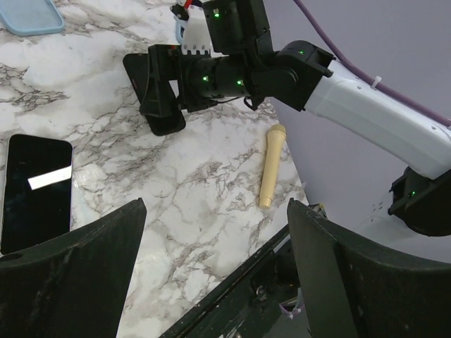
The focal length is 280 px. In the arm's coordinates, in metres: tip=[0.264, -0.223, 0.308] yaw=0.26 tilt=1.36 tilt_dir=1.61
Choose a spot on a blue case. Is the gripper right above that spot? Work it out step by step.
Blue case: at (27, 17)
Spot straight below the gripper: (57, 250)
Error right in the image ≈ -0.104 m
Error up in the image ≈ 0.300 m
Image right, in the arm's axes = (cos(yaw), sin(yaw)) = (cos(0.26), sin(0.26)) = (0.966, 0.257)
Image up, in the arm's axes = (-sin(yaw), cos(yaw)) = (-0.257, 0.966)
Move = error right × image right + error up × image up = -0.104 × (0.966, 0.257) + 0.300 × (-0.257, 0.966) = (-0.178, 0.263) m
Goal = tip + move = (0.264, -0.223) + (-0.178, 0.263) = (0.086, 0.040) m
Distance to move = √((-0.178)² + 0.263²) = 0.318 m
Lined up (within 0.02 m)? 0.318 ≥ 0.02, so no
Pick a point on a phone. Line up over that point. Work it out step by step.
Phone: at (38, 181)
Spot straight below the gripper: (57, 250)
Error right in the image ≈ -0.040 m
Error up in the image ≈ 0.078 m
Image right, in the arm's axes = (cos(yaw), sin(yaw)) = (cos(0.26), sin(0.26)) = (0.966, 0.257)
Image up, in the arm's axes = (-sin(yaw), cos(yaw)) = (-0.257, 0.966)
Move = error right × image right + error up × image up = -0.040 × (0.966, 0.257) + 0.078 × (-0.257, 0.966) = (-0.059, 0.065) m
Goal = tip + move = (0.264, -0.223) + (-0.059, 0.065) = (0.205, -0.158) m
Distance to move = √((-0.059)² + 0.065²) = 0.088 m
Lined up before the move (within 0.02 m)? 0.088 ≥ 0.02, so no
